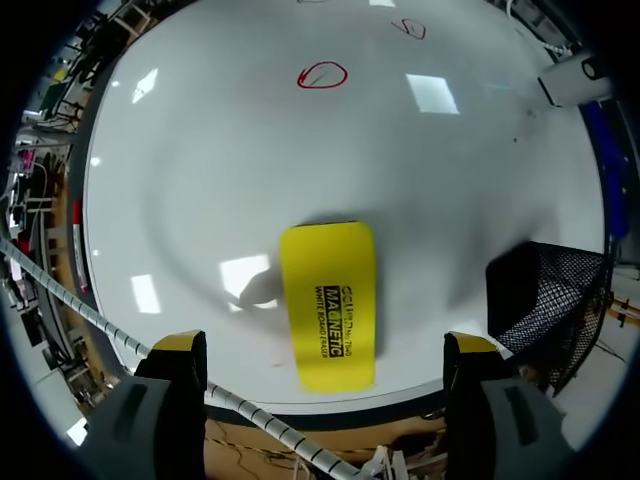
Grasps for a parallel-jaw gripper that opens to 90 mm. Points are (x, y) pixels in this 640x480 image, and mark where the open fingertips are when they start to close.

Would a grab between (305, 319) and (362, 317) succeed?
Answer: No

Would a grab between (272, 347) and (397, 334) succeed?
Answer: Yes

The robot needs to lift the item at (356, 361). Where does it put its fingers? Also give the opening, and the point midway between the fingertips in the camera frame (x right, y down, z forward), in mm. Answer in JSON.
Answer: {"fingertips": [[278, 312], [386, 305]], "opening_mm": 71, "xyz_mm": [4, 42, 130]}

